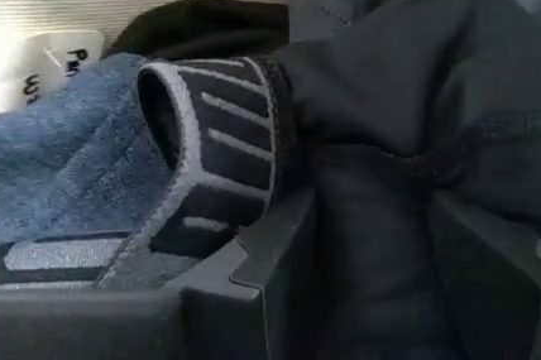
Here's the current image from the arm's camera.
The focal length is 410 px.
To move the blue fabric located at (39, 157) to the centre of the picture, should it be slid left or right?
Options: left | right
right
In a per-half count of items, which half's total, left or right, does the dark grey garment located at (368, 221) not add to?
Options: left | right
left
Suppose the image is cut down the middle and the two halves trade places. Would the part of the dark grey garment located at (368, 221) then sit in the right-hand half?
Options: no | yes
no
